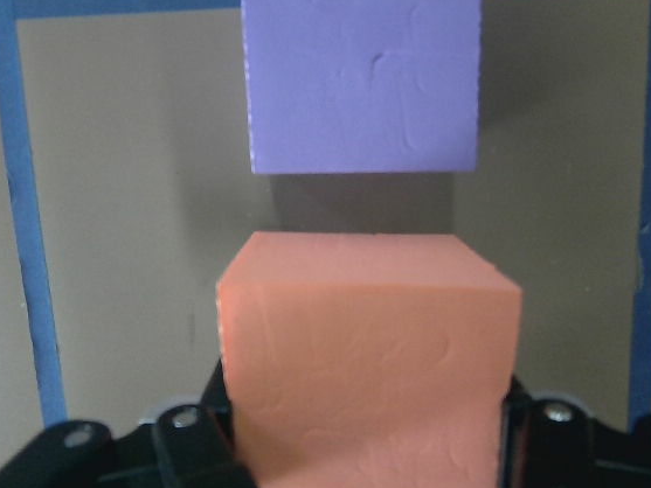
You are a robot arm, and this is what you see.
Quick sanity check: point <126, 239> more than 110 mm out from the camera?
[A] Yes
[B] No
A
Could you work out the distance between point <57, 392> and point <614, 377>?
[A] 226 mm
[B] 130 mm
[C] 75 mm
[D] 392 mm
A
Depth of point <614, 377> from the viewer?
[A] 157 mm
[B] 227 mm
B
Quick one: how much further out is point <57, 392> than point <13, 19>?
[A] 29 mm
[B] 13 mm
A
Say the depth of point <620, 1>.
[A] 197 mm
[B] 130 mm
[C] 299 mm
A
